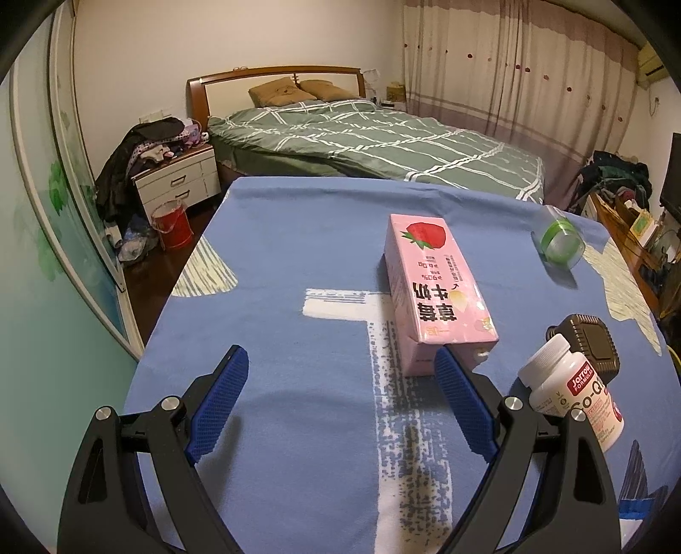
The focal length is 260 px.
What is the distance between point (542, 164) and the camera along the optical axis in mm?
1355

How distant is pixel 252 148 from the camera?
121.4 cm

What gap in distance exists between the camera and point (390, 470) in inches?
4.15

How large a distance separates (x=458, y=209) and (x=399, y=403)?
0.759 ft

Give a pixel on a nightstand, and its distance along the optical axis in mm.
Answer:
(179, 179), 1378 mm

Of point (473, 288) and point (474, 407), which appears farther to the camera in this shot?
point (473, 288)

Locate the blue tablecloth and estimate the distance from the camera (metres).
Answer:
[298, 256], 0.220 metres

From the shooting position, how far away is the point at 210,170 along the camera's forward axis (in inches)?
59.89

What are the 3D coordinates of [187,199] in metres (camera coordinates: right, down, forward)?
(-1.018, -0.546, 1.493)

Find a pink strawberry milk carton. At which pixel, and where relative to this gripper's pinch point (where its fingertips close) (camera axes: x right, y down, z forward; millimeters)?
[434,290], offset (56, -29, 15)

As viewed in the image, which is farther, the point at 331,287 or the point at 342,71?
the point at 342,71

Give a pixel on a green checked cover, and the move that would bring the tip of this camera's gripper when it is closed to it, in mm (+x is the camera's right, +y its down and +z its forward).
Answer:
(383, 145), offset (214, -673, 979)

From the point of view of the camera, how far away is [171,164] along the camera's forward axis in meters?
1.282

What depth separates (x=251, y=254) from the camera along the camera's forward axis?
8.59 inches

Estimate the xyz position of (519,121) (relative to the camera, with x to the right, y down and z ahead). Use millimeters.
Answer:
(1915, -1684, 1890)

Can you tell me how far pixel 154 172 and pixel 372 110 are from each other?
1.891 m

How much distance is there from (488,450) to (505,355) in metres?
0.123

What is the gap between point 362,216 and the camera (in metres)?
0.259

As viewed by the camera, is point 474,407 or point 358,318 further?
point 358,318

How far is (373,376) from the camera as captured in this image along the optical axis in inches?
5.75

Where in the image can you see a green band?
(558, 243)

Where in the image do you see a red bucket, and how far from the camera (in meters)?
(170, 222), 1.297 meters

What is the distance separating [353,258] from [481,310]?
11.6cm
